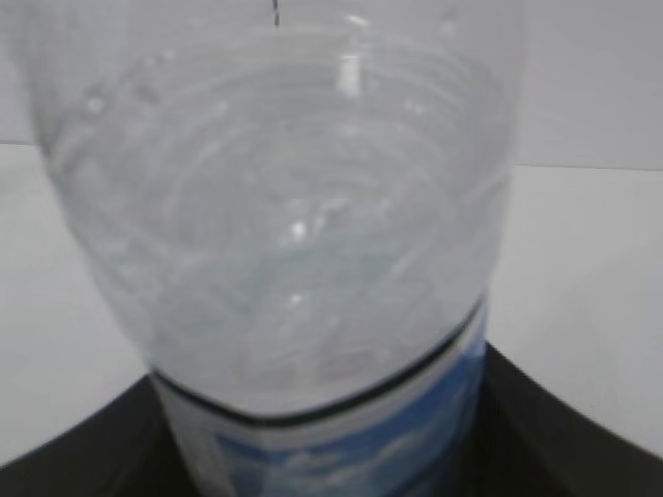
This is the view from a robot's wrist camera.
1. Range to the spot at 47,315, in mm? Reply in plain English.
The spot at 47,315 lies at roughly 335 mm from the camera.
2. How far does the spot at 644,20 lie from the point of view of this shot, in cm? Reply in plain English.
The z-distance from the camera to the spot at 644,20 is 38.3 cm.
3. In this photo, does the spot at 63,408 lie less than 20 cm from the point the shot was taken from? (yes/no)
no
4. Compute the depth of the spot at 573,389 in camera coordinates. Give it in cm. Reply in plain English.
The spot at 573,389 lies at roughly 27.0 cm from the camera.
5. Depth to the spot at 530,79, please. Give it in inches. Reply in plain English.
Along the camera's viewing axis, the spot at 530,79 is 16.5 in out.
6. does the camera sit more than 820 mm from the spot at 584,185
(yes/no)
no
